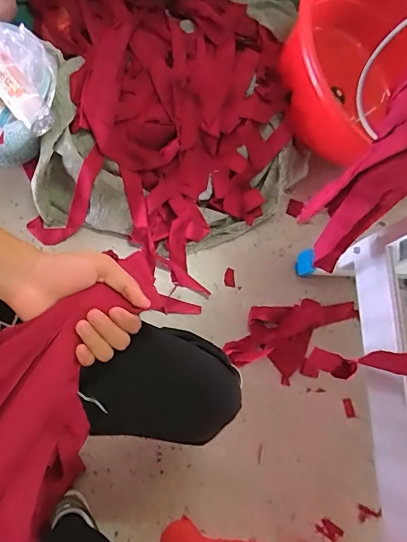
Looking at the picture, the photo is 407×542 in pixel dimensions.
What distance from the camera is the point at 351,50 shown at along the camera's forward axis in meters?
1.266

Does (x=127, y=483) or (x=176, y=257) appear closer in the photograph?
(x=127, y=483)

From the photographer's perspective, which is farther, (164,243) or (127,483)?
(164,243)

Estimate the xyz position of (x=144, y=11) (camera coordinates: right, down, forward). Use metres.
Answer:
(-0.161, -0.675, 1.095)

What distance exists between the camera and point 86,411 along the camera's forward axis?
455mm

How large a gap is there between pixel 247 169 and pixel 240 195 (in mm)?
66

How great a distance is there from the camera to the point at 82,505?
86.2 centimetres

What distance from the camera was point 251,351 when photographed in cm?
105.8

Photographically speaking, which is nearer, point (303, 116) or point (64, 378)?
point (64, 378)

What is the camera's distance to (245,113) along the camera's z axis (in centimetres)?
104.1

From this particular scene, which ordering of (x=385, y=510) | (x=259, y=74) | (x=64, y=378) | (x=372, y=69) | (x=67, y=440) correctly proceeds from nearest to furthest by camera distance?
(x=64, y=378), (x=67, y=440), (x=385, y=510), (x=259, y=74), (x=372, y=69)

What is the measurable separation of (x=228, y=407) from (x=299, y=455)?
0.603m

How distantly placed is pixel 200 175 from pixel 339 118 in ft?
1.094

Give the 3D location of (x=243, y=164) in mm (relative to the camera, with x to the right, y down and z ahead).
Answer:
(86, -263, 1083)

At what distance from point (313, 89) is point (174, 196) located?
1.278 ft

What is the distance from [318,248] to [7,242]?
65.4 centimetres

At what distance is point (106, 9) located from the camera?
1.060 m

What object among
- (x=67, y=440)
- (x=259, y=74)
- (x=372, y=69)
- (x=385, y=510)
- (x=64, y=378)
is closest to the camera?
(x=64, y=378)

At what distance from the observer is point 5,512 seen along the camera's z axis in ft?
1.310

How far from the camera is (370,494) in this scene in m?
1.037

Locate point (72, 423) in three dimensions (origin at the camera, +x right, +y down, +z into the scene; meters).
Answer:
(-0.143, 0.166, 0.438)

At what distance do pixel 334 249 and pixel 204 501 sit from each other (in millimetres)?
612

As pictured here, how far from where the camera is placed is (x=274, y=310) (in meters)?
1.102
